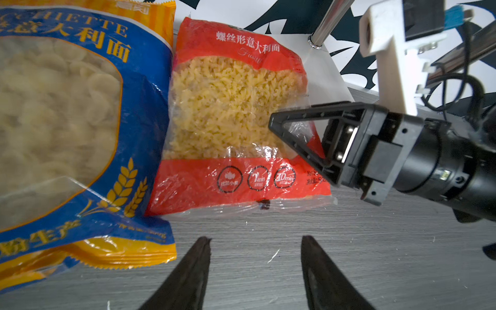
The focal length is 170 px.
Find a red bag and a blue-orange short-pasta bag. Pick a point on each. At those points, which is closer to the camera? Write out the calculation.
Red bag: at (238, 76), depth: about 17.8 cm
Blue-orange short-pasta bag: at (86, 54), depth: about 13.6 cm
Depths: 13.6 < 17.8
Closer to the camera: blue-orange short-pasta bag
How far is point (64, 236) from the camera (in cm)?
10.2
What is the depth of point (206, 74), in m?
0.167
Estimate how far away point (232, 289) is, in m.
0.211
